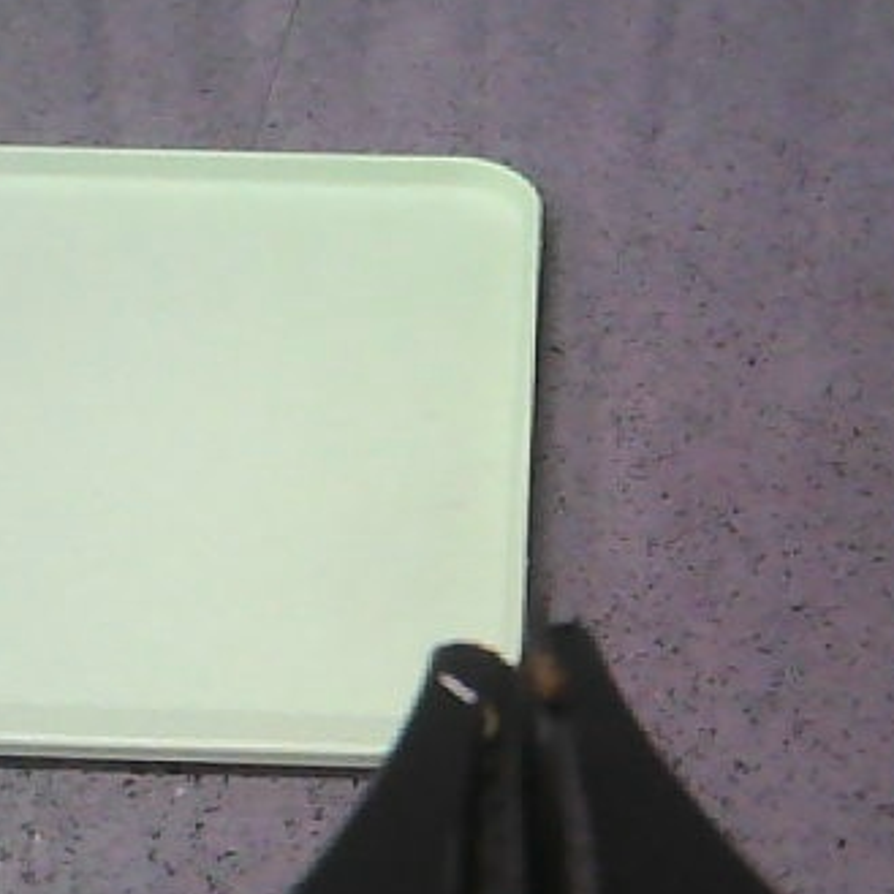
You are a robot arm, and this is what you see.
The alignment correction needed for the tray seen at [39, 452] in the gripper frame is 14 cm to the left and 9 cm down.
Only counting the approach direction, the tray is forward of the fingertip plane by 27 cm.
